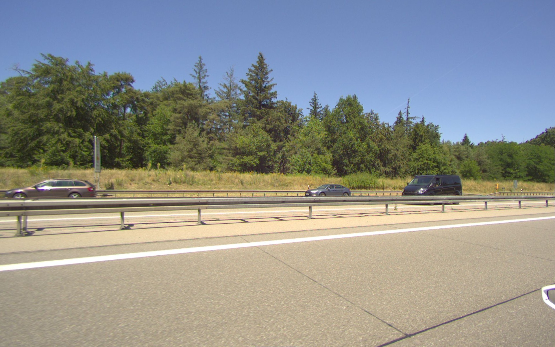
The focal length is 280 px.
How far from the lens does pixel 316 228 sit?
7.80 m

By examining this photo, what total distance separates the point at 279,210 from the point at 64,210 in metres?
7.60

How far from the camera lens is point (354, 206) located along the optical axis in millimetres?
14507

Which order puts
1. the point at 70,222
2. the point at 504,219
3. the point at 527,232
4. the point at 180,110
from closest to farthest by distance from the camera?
the point at 70,222 < the point at 527,232 < the point at 504,219 < the point at 180,110

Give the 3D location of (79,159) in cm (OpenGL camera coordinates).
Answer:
(-2377, 186, -3378)

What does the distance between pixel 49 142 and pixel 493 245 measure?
41193 millimetres

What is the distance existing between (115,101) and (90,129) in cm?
835

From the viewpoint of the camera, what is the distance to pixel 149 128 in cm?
4446

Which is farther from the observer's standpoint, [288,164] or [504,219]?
[288,164]

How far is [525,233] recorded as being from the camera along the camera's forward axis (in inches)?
318

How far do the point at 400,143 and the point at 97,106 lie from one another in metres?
59.4

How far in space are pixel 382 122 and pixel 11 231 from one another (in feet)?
201

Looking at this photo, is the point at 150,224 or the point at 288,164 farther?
the point at 288,164

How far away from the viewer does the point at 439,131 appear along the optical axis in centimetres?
7778

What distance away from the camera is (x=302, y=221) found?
29.6ft

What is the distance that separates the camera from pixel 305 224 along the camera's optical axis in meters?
8.32

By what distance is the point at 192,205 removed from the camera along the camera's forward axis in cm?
793

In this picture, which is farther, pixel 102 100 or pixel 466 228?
pixel 102 100

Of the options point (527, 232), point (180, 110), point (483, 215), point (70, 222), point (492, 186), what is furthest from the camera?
point (492, 186)

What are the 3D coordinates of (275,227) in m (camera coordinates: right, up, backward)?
(-0.11, -1.36, -7.77)

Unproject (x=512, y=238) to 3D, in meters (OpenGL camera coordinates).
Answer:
(5.99, -1.55, -7.32)

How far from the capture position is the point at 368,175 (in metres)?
41.6

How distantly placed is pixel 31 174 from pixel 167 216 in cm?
2254
